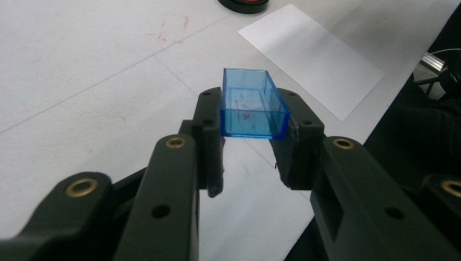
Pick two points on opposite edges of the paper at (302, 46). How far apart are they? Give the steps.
Physical size: about 14.5 cm
Edge pixels: (267, 16), (362, 97)
Apparent size = sqrt((362 - 267)^2 + (97 - 16)^2) = 125 px
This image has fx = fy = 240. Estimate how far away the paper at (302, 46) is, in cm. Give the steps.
Depth = focal length * physical size / apparent size = 240 * 14.5 / 125 = 27.8 cm
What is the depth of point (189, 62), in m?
0.227
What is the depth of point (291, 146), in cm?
8.5
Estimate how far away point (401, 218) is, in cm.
4.9
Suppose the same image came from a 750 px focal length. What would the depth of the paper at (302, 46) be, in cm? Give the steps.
Depth = focal length * physical size / apparent size = 750 * 14.5 / 125 = 87.0 cm
